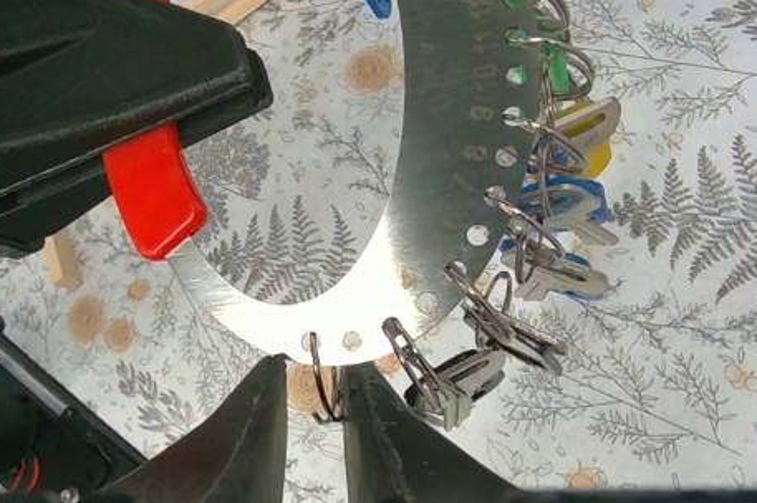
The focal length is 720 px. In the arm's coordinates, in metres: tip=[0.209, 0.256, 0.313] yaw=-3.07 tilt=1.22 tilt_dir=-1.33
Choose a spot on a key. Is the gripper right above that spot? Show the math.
Key: pixel (474, 371)
Going straight down, the gripper lands at: (314, 372)
Error right in the picture ≈ 0.028 m
Error up in the picture ≈ 0.002 m
Picture right, in the arm's axes = (cos(yaw), sin(yaw)) = (cos(-3.07), sin(-3.07)) = (-0.997, -0.072)
Picture up, in the arm's axes = (-sin(yaw), cos(yaw)) = (0.072, -0.997)
Move = error right × picture right + error up × picture up = 0.028 × (-0.997, -0.072) + 0.002 × (0.072, -0.997) = (-0.028, -0.004) m
Target = tip + move = (0.209, 0.256) + (-0.028, -0.004) = (0.181, 0.252) m
Distance to move = √((-0.028)² + (-0.004)²) = 0.028 m
Lined up (within 0.02 m)? 0.028 ≥ 0.02, so no
